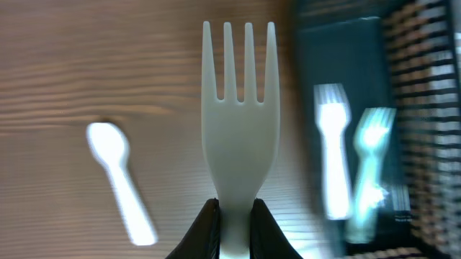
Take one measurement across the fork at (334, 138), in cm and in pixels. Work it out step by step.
Real span ≈ 16.1 cm
Edges: (329, 84), (342, 219)
Span in the image = √((342 - 329)² + (219 - 84)²) = 136 px
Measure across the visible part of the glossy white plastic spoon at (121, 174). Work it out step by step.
Real span ≈ 16.7 cm
Edges: (98, 122), (153, 244)
Span in the image = √((153 - 98)² + (244 - 122)²) = 134 px
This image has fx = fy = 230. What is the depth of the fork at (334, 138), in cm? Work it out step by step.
Distance from the camera = focal length × real span / span in the image = 230 × 16.1 / 136 = 27.2 cm
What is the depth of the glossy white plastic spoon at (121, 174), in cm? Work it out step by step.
Distance from the camera = focal length × real span / span in the image = 230 × 16.7 / 134 = 28.7 cm
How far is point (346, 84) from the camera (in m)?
0.269
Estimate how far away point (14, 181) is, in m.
0.297
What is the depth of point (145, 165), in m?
0.288
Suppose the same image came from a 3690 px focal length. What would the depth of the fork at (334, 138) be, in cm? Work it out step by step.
Distance from the camera = focal length × real span / span in the image = 3690 × 16.1 / 136 = 436.8 cm
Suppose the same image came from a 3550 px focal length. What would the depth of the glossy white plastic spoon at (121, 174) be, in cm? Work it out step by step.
Distance from the camera = focal length × real span / span in the image = 3550 × 16.7 / 134 = 442.4 cm
